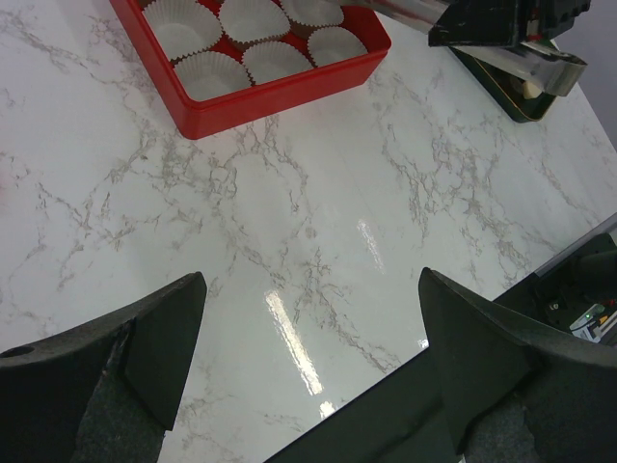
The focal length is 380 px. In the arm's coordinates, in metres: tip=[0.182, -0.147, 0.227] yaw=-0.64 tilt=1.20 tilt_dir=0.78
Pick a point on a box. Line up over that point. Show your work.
Box: pixel (271, 101)
Spot straight below the gripper: (229, 319)
Error right in the picture ≈ 0.025 m
Error up in the picture ≈ 0.214 m
Picture right, in the arm's axes = (cos(yaw), sin(yaw)) = (cos(-0.64), sin(-0.64)) = (0.802, -0.597)
Picture up, in the arm's axes = (-sin(yaw), cos(yaw)) = (0.597, 0.802)
Move = error right × picture right + error up × picture up = 0.025 × (0.802, -0.597) + 0.214 × (0.597, 0.802) = (0.148, 0.157) m
Goal = tip + move = (0.182, -0.147) + (0.148, 0.157) = (0.330, 0.010) m
Distance to move = √(0.148² + 0.157²) = 0.216 m
Lined up before the move (within 0.02 m)? 0.216 ≥ 0.02, so no
